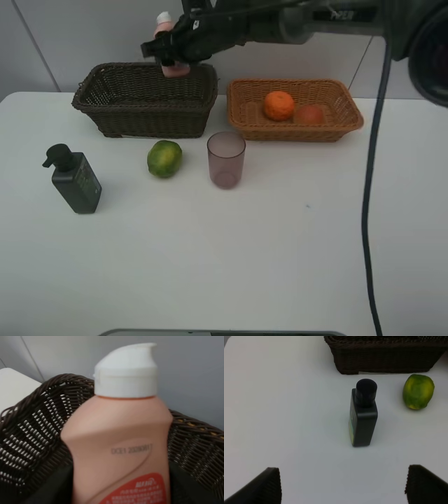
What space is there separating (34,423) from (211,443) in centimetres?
24.1

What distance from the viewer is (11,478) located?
30.5 cm

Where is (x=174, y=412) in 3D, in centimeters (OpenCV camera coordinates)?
(7.8, -1.1, 26.0)

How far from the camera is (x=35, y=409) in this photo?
31.1cm

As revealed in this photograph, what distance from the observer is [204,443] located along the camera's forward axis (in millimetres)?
246

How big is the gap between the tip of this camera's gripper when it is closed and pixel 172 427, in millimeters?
158

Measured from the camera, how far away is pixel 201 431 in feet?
0.778

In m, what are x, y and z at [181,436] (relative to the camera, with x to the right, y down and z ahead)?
(0.086, 0.018, 0.260)

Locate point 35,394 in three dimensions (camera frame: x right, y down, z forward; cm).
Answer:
(-11.0, -3.9, 30.8)

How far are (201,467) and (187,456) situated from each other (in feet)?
0.568

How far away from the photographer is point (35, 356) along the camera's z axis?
0.459m

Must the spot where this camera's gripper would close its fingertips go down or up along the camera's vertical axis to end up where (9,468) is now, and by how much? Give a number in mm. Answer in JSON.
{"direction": "down", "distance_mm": 35}

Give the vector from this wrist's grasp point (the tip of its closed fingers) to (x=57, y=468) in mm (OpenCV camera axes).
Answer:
(-90, 42, 210)

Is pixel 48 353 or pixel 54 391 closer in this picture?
pixel 54 391

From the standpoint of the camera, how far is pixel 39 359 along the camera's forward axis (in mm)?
455

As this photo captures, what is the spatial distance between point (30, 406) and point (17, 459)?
0.081 metres

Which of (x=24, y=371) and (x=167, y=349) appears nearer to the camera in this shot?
(x=167, y=349)

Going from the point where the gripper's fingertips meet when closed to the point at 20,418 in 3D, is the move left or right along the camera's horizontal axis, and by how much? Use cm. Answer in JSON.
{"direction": "left", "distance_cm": 13.2}

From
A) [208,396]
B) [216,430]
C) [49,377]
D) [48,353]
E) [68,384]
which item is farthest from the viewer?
[49,377]

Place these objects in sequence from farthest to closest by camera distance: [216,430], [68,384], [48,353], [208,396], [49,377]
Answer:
[49,377], [48,353], [68,384], [208,396], [216,430]

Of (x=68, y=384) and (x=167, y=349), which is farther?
(x=68, y=384)

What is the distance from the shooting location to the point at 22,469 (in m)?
0.319

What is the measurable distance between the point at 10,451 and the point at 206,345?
0.927 feet

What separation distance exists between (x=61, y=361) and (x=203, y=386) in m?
0.268

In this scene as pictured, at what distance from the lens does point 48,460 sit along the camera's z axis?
13.40 inches

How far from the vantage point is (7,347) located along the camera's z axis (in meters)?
0.508

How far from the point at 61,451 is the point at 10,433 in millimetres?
86
